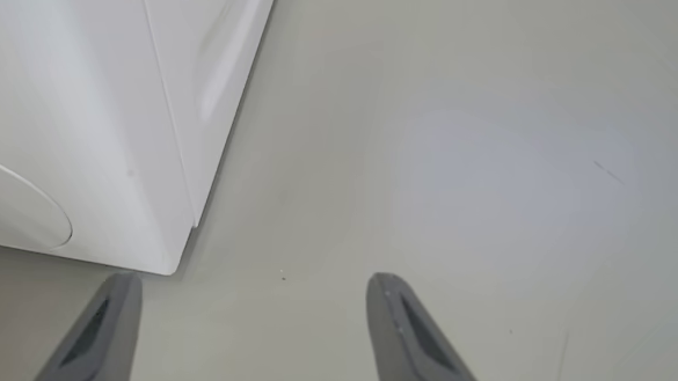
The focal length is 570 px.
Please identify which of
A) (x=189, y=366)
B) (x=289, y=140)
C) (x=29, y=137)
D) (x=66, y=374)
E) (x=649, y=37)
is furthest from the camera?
(x=649, y=37)

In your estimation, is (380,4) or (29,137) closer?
(29,137)

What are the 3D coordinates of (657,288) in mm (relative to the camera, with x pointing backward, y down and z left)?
(-380, 60, -189)

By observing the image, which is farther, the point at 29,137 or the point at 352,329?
the point at 352,329

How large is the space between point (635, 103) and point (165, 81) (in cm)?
36.8

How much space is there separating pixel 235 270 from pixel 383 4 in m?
0.298

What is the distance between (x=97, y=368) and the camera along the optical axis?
0.255 ft

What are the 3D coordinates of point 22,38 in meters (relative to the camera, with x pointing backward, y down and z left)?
(-0.190, -0.055, 0.112)

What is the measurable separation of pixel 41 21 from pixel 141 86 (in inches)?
2.39

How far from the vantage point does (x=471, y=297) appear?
368 millimetres

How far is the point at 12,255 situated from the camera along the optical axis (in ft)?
1.179

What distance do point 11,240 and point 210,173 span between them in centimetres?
13.5

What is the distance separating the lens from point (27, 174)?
265 millimetres

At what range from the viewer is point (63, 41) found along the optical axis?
0.622 feet

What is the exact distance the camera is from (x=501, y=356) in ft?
1.139

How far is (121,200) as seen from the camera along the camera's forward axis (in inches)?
10.76

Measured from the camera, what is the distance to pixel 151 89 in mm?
252

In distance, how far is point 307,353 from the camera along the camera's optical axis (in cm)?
33.8

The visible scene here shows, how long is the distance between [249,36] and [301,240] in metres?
0.167

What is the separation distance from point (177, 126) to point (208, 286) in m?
0.115

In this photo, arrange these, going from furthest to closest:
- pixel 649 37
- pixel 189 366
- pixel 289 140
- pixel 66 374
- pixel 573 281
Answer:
pixel 649 37 > pixel 289 140 > pixel 573 281 > pixel 189 366 > pixel 66 374

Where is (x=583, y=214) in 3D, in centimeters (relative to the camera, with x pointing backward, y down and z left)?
(-41.0, 1.6, -15.8)

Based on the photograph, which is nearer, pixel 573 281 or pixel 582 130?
pixel 573 281
